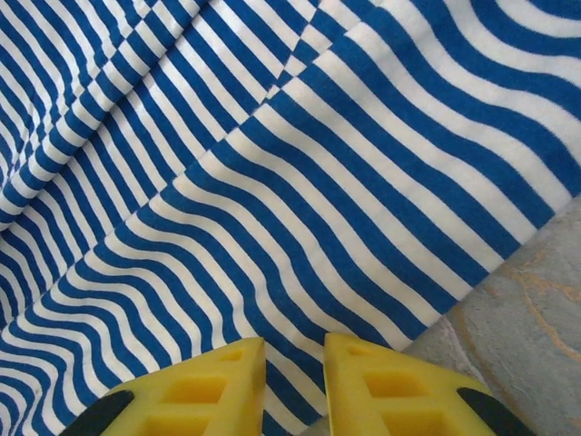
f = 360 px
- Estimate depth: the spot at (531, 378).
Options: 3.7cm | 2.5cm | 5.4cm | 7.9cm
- 7.9cm
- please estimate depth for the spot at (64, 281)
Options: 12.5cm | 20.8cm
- 12.5cm
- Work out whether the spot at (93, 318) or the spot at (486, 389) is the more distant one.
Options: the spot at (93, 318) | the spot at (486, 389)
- the spot at (93, 318)
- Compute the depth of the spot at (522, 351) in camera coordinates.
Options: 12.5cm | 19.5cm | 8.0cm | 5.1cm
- 8.0cm
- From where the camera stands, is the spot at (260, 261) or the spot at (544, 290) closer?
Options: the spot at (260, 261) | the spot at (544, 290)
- the spot at (544, 290)
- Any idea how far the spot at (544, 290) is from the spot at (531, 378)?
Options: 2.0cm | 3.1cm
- 2.0cm
